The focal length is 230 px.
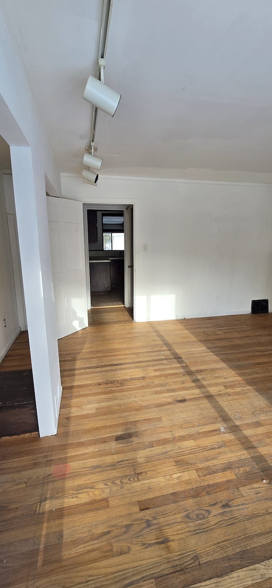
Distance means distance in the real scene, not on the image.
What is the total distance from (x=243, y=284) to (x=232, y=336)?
152 cm

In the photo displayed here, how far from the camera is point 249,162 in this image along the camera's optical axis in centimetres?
319

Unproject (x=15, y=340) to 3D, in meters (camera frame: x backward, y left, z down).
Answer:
(-3.61, 1.85, 0.71)

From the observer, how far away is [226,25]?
1.13m

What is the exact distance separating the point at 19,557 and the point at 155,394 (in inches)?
55.3

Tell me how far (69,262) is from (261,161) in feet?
9.88

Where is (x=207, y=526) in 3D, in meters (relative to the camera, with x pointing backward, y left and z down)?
(-1.22, -0.37, 1.20)

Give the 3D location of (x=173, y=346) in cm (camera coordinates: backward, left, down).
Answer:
(-327, -52, 74)

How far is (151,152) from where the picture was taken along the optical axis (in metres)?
2.75

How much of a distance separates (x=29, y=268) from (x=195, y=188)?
3551 mm

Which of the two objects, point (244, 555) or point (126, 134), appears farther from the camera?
point (126, 134)

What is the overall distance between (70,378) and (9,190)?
295 centimetres

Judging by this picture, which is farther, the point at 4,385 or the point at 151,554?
the point at 4,385

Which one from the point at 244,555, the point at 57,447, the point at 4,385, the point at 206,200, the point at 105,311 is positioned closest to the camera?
the point at 244,555

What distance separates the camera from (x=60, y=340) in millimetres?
3499

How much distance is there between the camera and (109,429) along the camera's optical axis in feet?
6.13

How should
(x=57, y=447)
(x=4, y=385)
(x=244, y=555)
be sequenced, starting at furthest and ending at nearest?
(x=4, y=385), (x=57, y=447), (x=244, y=555)

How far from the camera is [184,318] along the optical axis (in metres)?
4.51

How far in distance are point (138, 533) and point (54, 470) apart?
25.0 inches

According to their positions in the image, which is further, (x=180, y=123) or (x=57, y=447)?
(x=180, y=123)

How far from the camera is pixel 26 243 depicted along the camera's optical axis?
59.0 inches

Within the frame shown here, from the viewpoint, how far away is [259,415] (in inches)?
79.4

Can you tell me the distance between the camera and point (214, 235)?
14.3 ft
